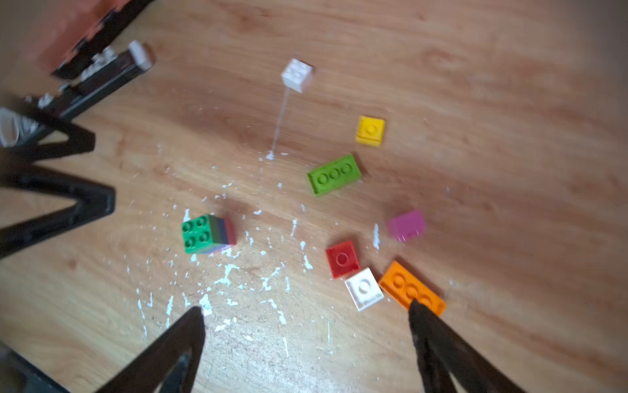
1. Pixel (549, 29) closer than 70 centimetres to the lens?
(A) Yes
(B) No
(A)
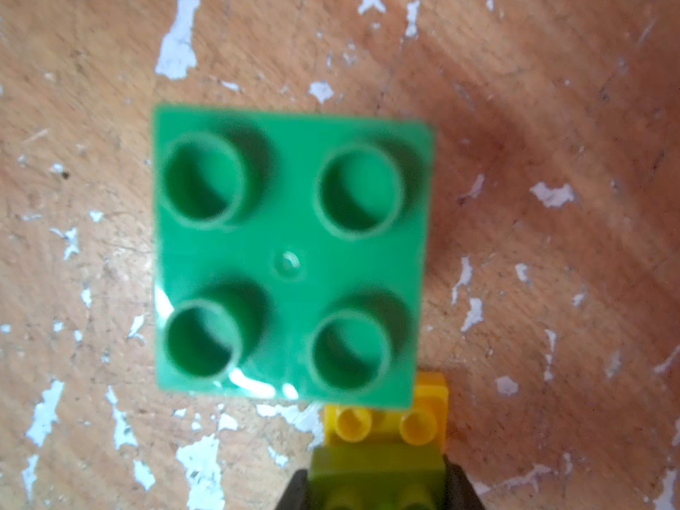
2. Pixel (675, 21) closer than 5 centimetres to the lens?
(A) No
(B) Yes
(A)
